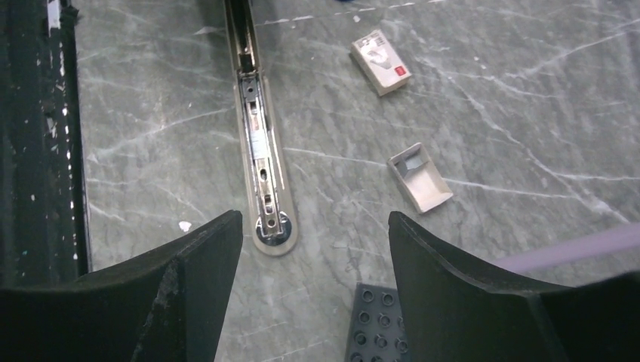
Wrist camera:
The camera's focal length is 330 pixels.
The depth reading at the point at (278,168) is 27.2 cm.
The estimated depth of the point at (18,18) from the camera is 28.6 cm.
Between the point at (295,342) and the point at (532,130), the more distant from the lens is the point at (532,130).
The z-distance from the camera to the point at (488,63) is 31.5 cm.
